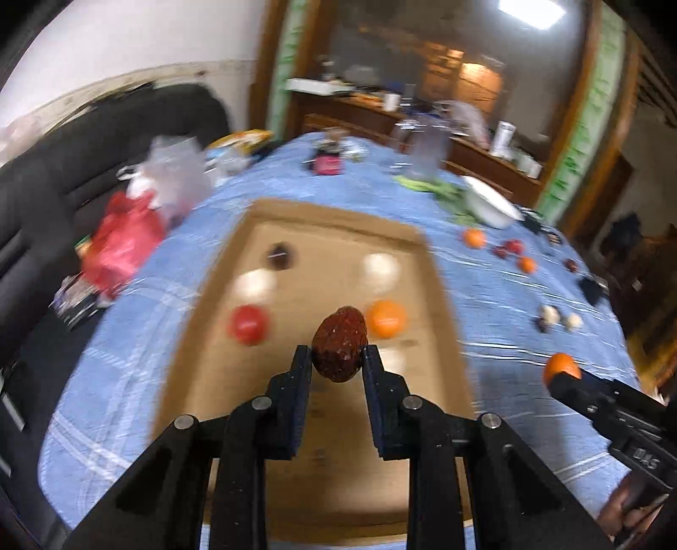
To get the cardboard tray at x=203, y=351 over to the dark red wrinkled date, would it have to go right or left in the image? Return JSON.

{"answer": "right"}

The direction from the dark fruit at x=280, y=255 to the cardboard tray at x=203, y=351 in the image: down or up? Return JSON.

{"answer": "down"}

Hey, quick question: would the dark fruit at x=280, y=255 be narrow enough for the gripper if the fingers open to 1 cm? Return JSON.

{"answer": false}

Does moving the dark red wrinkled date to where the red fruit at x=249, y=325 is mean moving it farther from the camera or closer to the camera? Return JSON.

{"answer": "farther"}

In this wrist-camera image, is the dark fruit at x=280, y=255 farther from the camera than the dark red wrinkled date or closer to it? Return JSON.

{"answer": "farther"}

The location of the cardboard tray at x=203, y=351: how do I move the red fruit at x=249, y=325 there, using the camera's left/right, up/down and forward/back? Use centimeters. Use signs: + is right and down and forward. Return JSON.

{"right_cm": -3.9, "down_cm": 2.2, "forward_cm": -0.2}

